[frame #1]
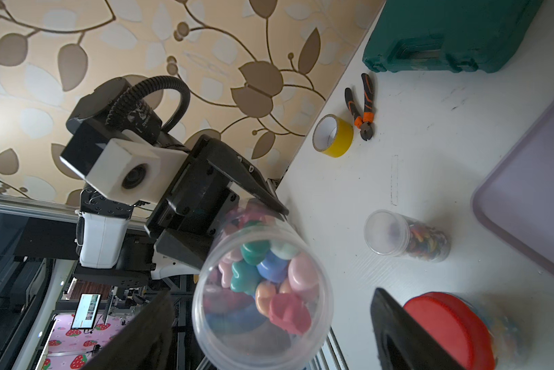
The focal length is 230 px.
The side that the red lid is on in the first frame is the right.
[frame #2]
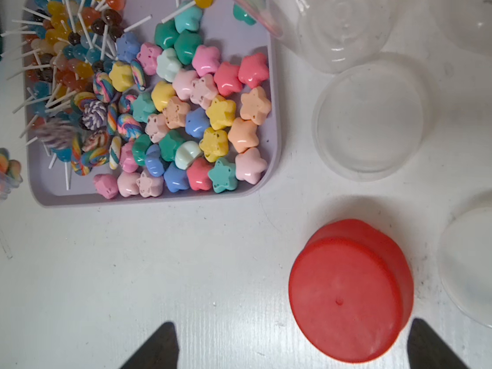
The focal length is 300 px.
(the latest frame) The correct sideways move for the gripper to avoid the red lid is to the left.
